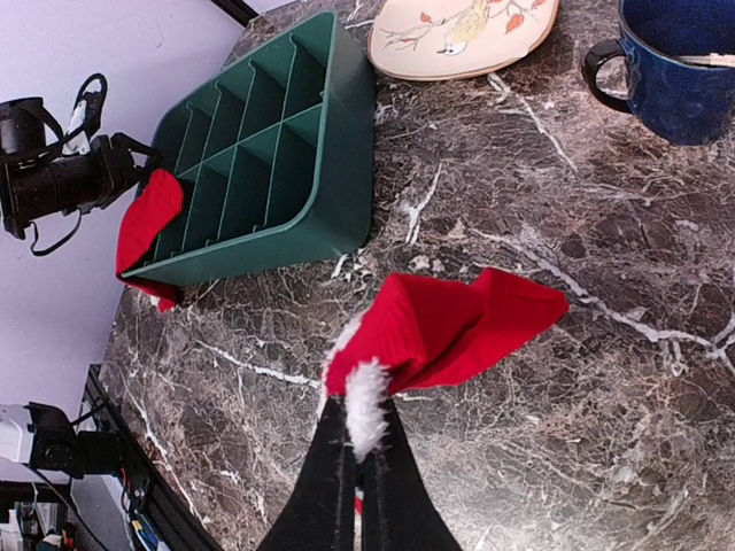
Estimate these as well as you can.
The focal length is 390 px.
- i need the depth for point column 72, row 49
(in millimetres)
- 439 mm.
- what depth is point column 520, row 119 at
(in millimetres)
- 270 mm.
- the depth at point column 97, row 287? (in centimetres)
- 57.9 cm.
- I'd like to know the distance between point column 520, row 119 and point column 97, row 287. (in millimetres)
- 666 mm.
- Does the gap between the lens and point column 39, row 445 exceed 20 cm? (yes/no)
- Yes.
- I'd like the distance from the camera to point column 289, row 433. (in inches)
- 12.2 in.
